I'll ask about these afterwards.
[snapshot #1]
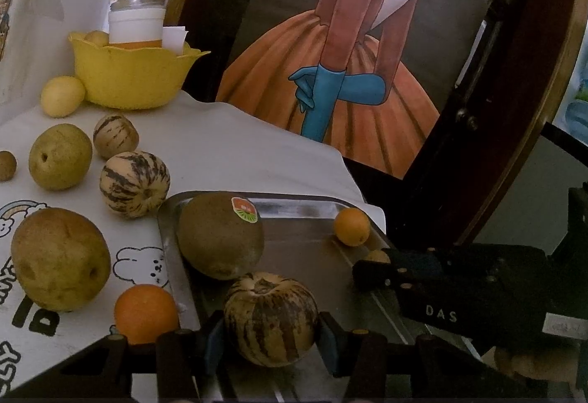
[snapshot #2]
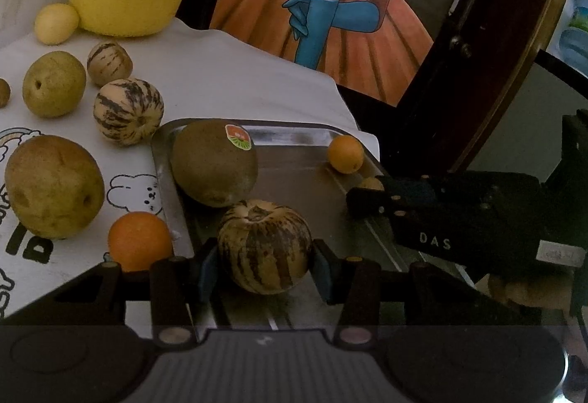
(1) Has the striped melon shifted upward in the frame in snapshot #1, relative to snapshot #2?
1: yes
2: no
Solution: 2: no
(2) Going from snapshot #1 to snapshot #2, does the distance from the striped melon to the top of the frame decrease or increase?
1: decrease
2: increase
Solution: 1: decrease
